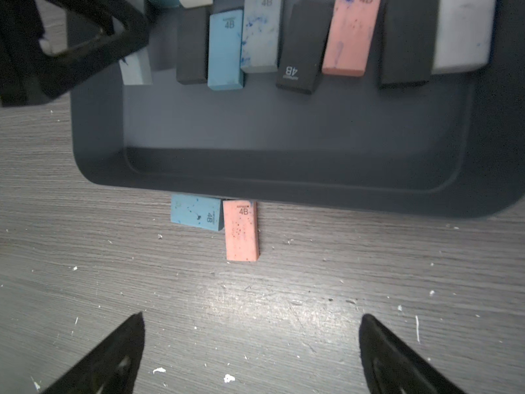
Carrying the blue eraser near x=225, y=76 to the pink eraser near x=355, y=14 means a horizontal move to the right in the frame.
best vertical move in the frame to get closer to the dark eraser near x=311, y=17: up
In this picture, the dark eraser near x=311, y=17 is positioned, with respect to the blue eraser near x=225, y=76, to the right.
